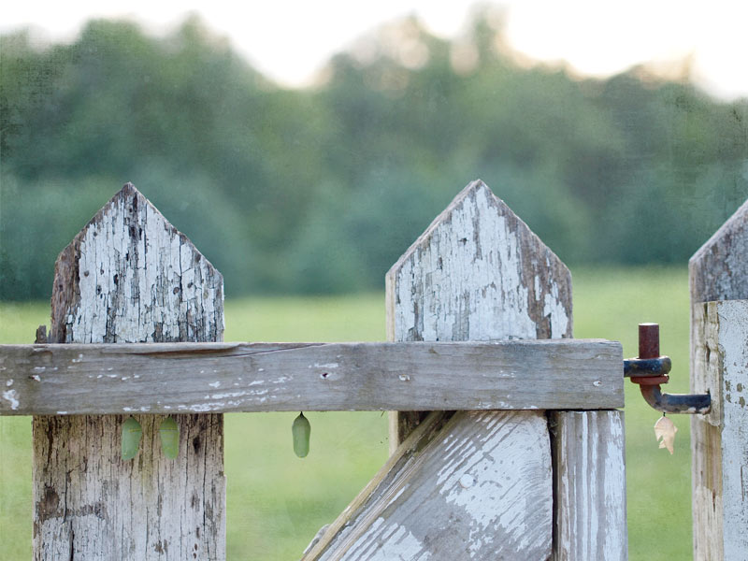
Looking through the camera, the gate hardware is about 0.609m away.
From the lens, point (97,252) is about 0.592m away.
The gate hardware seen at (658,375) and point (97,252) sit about 0.334m from each other.
